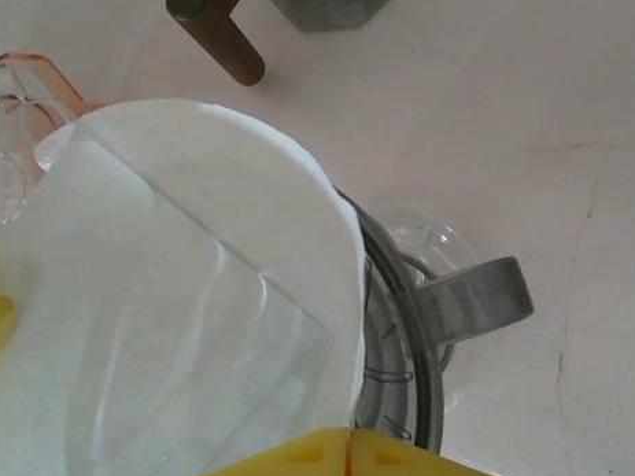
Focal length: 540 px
### Identify whichever of point (290, 165) and point (117, 26) lies farther from the camera.
point (117, 26)

### Identify whichever of point (255, 26) and point (24, 194) lies farther from the camera.
point (255, 26)

### Identify whichever of point (93, 416) and point (327, 36) lies farther from the camera.
point (327, 36)

### how about point (340, 74), is it farther than 190 millimetres from the camera
Answer yes or no.
yes

